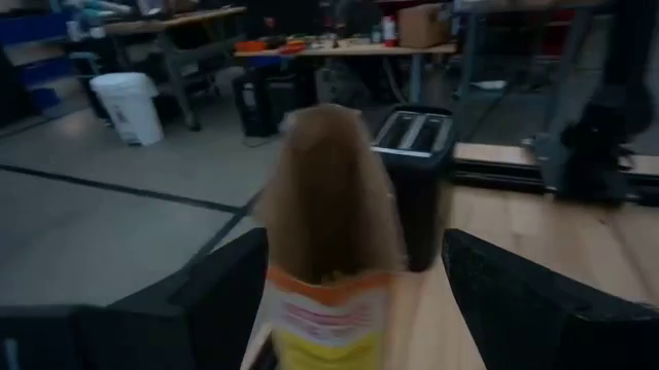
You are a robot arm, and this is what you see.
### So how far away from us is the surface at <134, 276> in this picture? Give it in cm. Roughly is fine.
Estimated at 165 cm.

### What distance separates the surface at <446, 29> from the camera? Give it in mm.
Maybe 2281 mm.

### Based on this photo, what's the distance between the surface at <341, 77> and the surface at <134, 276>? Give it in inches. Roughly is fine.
Best guess: 92 in.

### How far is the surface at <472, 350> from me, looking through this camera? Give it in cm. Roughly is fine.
The camera is 35 cm from the surface at <472, 350>.

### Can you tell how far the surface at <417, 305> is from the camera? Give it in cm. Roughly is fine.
It's roughly 41 cm from the lens.

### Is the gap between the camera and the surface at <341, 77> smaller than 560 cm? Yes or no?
yes

